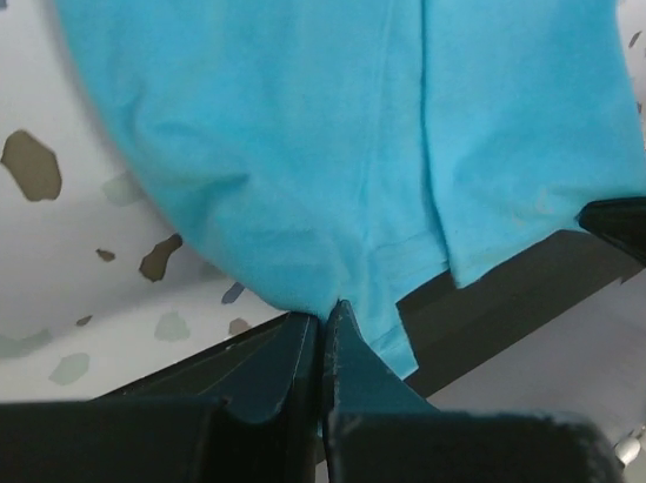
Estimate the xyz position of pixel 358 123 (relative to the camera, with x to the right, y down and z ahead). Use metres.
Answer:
(0.013, -0.044, 0.169)

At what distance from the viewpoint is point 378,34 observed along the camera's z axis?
0.158 metres

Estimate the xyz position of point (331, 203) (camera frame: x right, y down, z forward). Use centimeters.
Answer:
(0.3, -1.4, 17.5)

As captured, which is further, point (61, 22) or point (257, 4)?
point (257, 4)

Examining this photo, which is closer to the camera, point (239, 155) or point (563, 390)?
point (239, 155)

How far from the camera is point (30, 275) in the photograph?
5.55 inches

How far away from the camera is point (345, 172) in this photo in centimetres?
17.5

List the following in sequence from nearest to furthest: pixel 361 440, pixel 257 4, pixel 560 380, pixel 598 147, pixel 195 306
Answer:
pixel 361 440
pixel 257 4
pixel 195 306
pixel 598 147
pixel 560 380

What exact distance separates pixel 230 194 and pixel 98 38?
56mm

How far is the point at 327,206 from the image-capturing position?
174mm

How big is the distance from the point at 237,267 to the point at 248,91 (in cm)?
5.8

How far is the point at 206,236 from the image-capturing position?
155mm

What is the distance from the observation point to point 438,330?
260mm

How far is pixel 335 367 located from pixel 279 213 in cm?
8.3

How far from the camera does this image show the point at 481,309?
10.79 inches

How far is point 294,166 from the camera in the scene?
6.46 inches

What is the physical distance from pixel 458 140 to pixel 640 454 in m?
0.704

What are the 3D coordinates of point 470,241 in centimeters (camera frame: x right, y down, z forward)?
(6.9, 0.0, 21.2)

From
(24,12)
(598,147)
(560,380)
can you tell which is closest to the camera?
(24,12)

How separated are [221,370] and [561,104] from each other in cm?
19.1

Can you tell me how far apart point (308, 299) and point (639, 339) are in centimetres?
47.5

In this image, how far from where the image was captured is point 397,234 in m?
0.201
